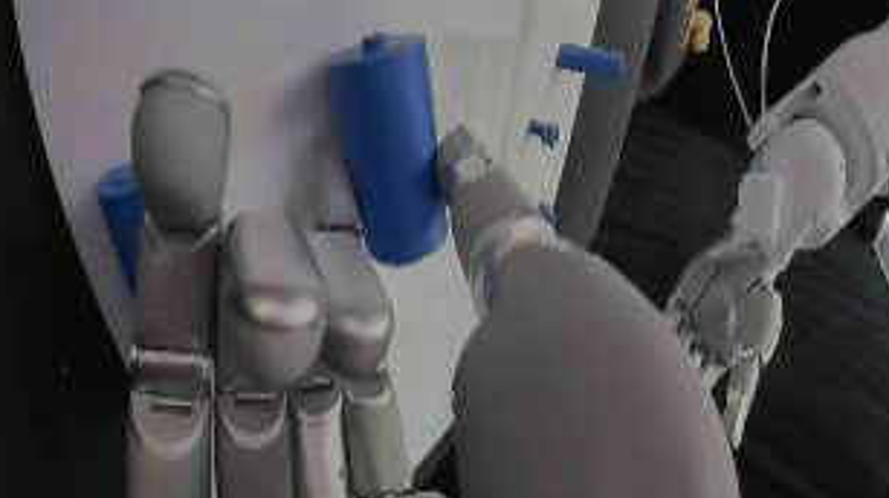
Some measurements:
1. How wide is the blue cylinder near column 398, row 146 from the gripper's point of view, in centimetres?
It's about 3.2 cm across.
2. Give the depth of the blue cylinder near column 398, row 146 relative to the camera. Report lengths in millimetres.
It's about 122 mm away.
